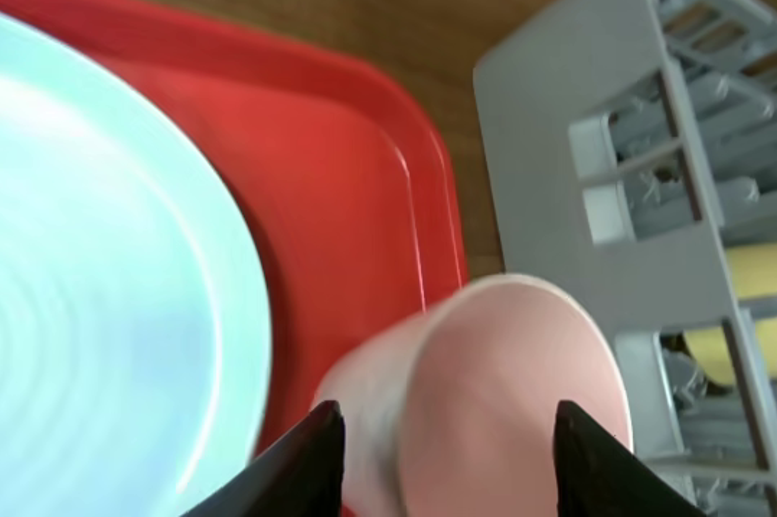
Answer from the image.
Query: With the camera held level facing north, which way from centre lies the pale blue plate at (108, 287), east or west?
Result: west
Query: Trimming one side off the image so that the pale blue plate at (108, 287) stays in, which side goes, the right or left?
Result: right
